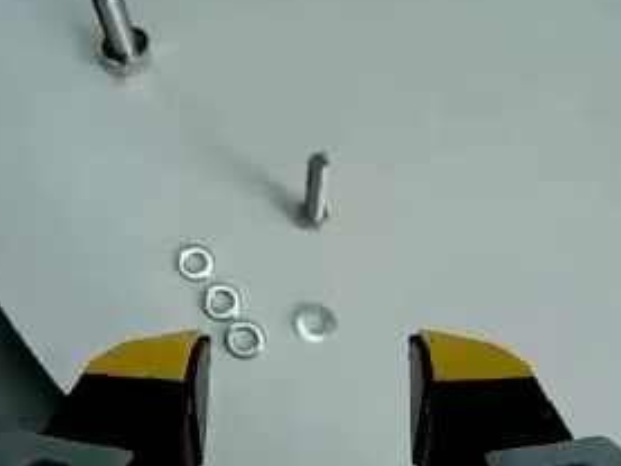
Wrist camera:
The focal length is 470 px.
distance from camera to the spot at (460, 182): 26.1 cm
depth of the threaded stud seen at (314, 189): 21.6 cm
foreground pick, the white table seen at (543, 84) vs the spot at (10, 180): the spot at (10, 180)
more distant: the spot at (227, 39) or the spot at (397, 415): the spot at (227, 39)
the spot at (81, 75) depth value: 28.4 cm
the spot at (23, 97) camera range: 27.6 cm
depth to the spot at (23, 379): 22.6 cm
